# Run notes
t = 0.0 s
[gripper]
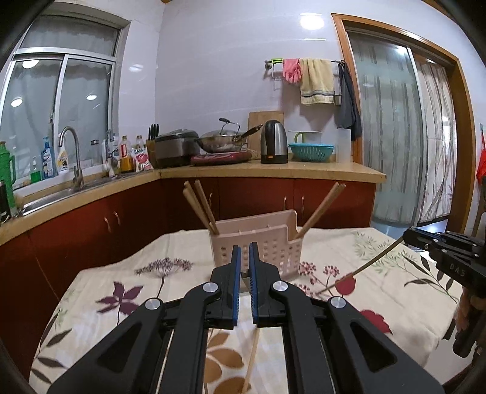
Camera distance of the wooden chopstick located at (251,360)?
Approx. 205 mm

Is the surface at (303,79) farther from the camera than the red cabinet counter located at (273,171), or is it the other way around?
The surface at (303,79)

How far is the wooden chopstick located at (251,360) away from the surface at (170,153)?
Approx. 1125 mm

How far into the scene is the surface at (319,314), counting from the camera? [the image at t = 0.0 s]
Approx. 59 mm

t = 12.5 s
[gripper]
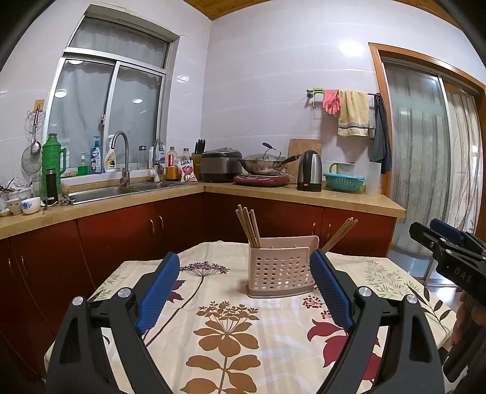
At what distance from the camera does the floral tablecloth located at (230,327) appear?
Approx. 331 mm

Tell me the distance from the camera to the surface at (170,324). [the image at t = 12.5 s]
Approx. 319 mm

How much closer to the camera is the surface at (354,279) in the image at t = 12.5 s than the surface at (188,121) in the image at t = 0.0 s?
954 mm

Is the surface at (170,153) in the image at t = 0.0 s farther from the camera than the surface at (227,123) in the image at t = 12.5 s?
No

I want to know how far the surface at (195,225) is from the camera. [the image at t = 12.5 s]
Approx. 1140 mm

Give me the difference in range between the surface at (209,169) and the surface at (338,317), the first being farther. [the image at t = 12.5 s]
Approx. 1200 mm

